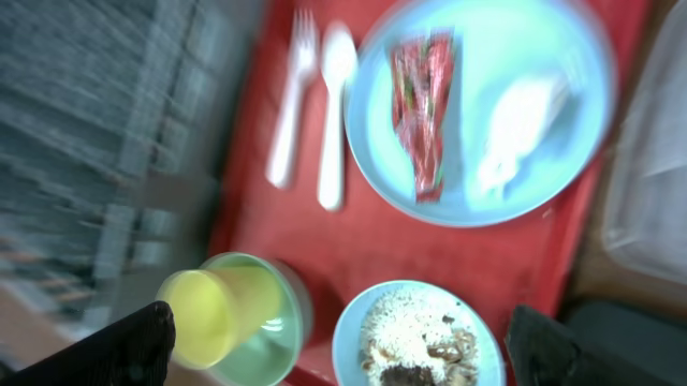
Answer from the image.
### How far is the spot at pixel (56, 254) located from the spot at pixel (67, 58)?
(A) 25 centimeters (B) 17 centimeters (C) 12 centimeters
(A) 25 centimeters

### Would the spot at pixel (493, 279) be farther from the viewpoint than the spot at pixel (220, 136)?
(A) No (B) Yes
(A) No

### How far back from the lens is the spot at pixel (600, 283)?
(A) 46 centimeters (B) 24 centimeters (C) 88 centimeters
(B) 24 centimeters

